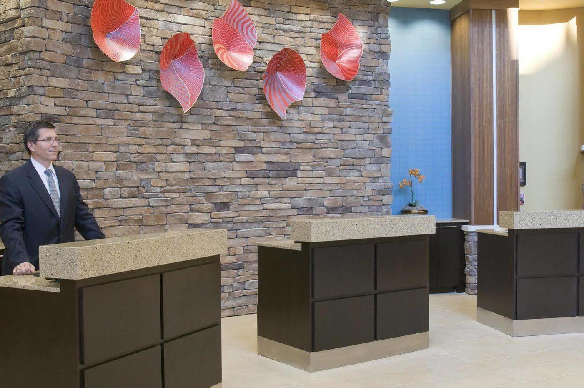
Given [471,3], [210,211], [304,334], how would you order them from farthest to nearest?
[471,3], [210,211], [304,334]

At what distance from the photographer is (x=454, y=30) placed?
8130 millimetres

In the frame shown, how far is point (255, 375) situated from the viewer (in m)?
4.53

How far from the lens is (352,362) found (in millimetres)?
4795

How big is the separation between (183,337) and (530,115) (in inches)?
259

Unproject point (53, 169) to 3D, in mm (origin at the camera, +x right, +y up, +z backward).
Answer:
(-1396, 143, -3739)

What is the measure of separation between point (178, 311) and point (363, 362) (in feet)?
6.03

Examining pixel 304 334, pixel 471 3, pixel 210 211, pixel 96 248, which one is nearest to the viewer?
pixel 96 248

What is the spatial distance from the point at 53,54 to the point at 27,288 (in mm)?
2844

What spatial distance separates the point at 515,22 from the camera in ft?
25.8

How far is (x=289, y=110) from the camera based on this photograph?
694 cm

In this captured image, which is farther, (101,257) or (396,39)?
(396,39)

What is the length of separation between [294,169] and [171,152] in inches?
57.1

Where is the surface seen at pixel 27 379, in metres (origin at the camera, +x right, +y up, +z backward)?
(-1.27, -0.89, -3.04)

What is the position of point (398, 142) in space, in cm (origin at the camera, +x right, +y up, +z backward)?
(130, 62, -801)

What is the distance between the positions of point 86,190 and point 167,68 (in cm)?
139

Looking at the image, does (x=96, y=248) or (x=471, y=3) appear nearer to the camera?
(x=96, y=248)

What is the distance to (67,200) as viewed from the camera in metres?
3.77

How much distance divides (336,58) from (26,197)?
431 centimetres

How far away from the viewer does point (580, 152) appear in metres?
8.58

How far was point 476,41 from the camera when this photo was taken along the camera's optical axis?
7.74 meters

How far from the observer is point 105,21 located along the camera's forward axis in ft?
18.0

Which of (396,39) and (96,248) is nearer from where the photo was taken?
(96,248)
